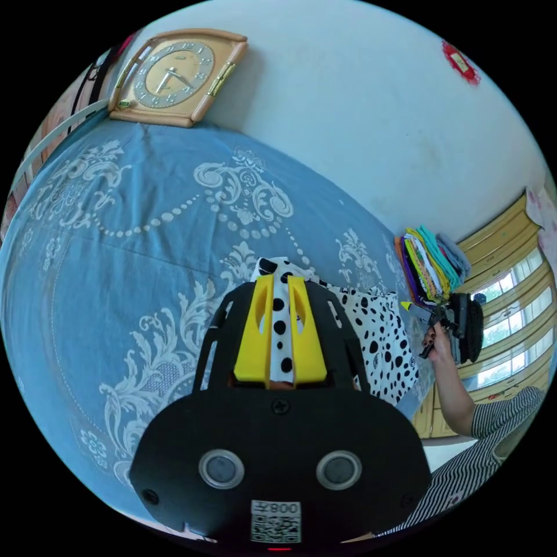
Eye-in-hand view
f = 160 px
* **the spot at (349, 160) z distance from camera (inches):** 23
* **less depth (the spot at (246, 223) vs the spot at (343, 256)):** spot at (246, 223)
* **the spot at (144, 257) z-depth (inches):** 8
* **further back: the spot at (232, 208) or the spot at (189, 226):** spot at (232, 208)
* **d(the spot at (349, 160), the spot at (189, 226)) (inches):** 30
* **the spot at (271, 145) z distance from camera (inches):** 21
